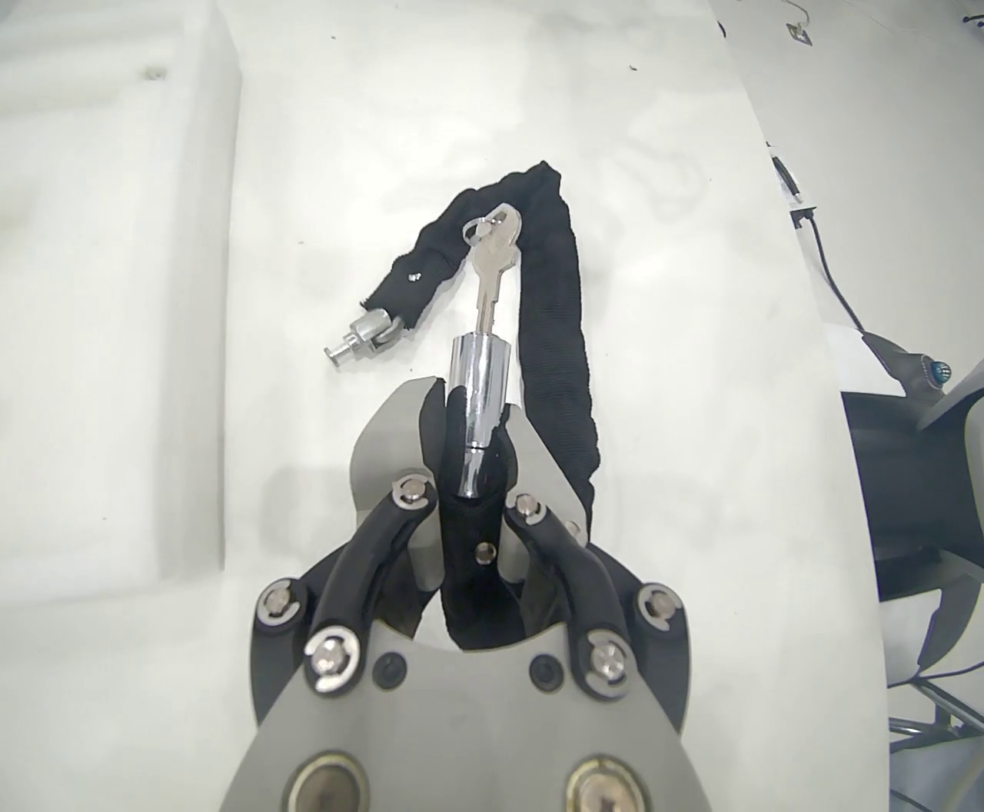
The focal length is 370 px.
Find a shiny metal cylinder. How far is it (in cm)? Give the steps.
Location: (480, 356)
Edge pixels: (465, 496), (483, 333)
Span in the image = sqrt((483 - 465)^2 + (496 - 333)^2) = 164 px
Real span ≈ 5.2 cm
Depth = focal length * real span / span in the image = 370 * 5.2 / 164 = 11.7 cm
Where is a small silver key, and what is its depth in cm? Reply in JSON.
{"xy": [500, 257], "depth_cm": 13.2}
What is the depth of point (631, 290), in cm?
21.8
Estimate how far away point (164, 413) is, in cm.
12.5
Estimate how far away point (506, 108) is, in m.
0.241
